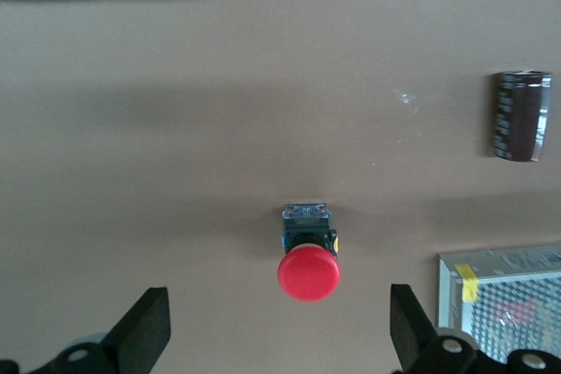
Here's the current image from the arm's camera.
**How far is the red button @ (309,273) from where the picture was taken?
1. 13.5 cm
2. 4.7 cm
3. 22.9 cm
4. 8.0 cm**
3. 22.9 cm

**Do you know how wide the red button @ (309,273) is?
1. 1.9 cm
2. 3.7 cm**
2. 3.7 cm

